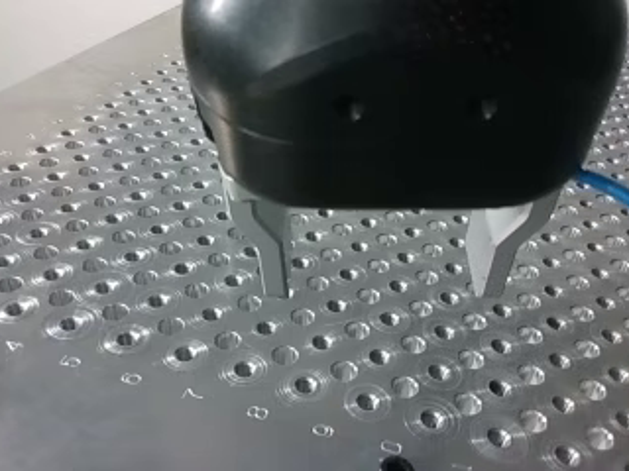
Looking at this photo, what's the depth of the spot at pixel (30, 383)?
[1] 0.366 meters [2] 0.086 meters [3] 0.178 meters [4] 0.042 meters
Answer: [3]
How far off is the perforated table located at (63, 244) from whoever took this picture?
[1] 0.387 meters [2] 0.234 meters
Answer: [2]
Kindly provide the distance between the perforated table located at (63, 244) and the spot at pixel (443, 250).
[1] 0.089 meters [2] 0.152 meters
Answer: [2]
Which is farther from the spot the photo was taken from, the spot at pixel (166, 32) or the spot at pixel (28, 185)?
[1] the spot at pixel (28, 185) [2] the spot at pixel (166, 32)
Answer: [2]
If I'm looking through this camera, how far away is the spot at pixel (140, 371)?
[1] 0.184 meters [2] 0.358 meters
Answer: [1]
